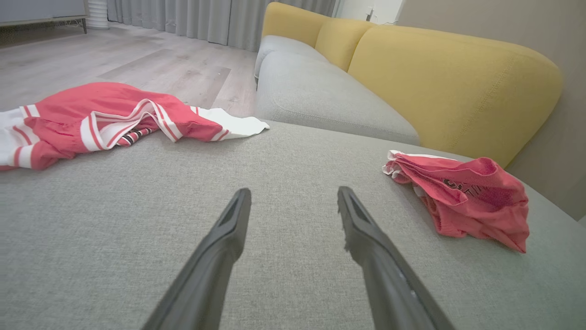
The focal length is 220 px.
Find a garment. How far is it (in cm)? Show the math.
Pixel: (473, 196)
Opposite edges: (448, 235), (464, 163)
Span in pixels = √((464 − 448)² + (235 − 163)²) = 74 px
True span ≈ 9.6 cm
Distance from the camera = focal length × true span ÷ span in pixels = 220 × 9.6 ÷ 74 = 28.5 cm
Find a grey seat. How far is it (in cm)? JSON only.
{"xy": [310, 95], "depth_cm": 75.2}
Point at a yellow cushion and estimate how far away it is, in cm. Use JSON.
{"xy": [342, 31], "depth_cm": 178.4}
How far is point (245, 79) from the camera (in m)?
2.061
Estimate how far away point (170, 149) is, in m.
0.295
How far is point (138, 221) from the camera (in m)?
0.203
